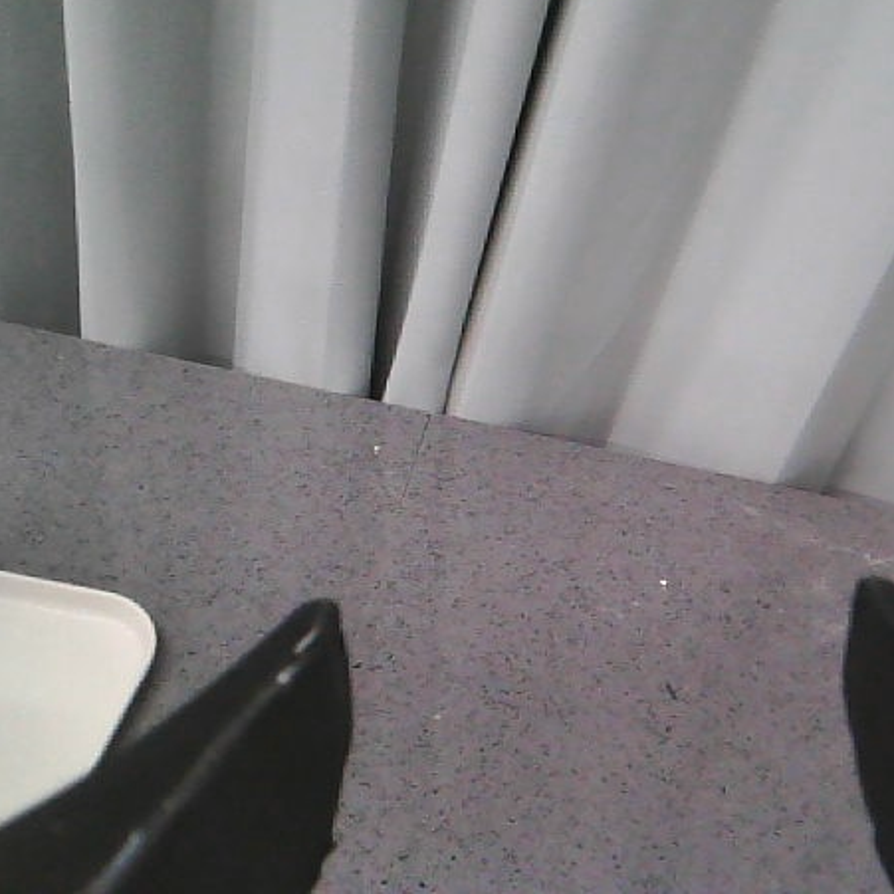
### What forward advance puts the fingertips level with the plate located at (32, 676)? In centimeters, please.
About 26.5cm

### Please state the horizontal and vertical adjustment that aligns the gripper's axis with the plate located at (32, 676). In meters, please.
Left 0.252m; down 0.199m

